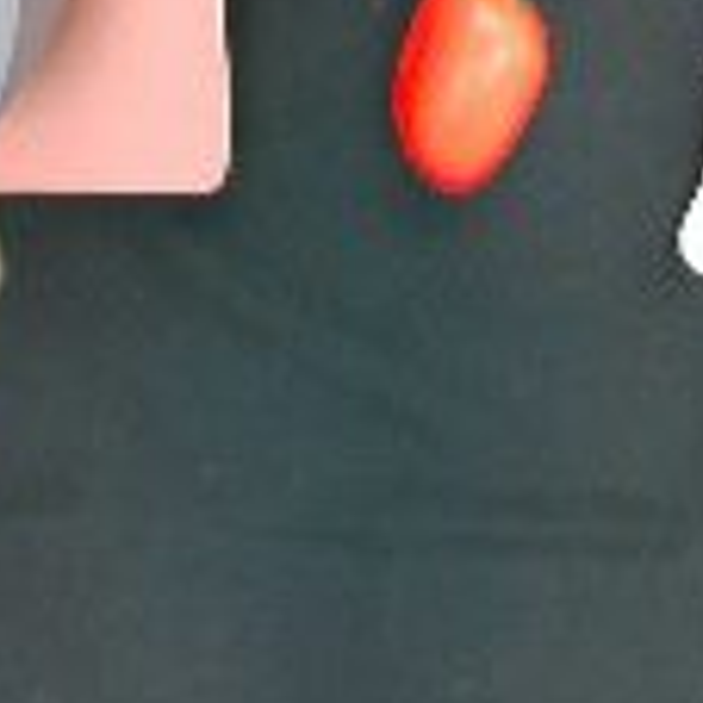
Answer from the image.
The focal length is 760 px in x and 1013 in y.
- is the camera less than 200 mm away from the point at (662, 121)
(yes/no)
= No
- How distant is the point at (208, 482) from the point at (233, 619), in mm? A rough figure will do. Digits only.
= 61
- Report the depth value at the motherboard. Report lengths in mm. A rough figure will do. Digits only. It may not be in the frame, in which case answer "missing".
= missing
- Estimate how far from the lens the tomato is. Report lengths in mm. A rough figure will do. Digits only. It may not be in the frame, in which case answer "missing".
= 281
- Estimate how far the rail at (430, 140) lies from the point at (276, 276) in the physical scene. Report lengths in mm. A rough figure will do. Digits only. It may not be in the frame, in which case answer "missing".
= missing
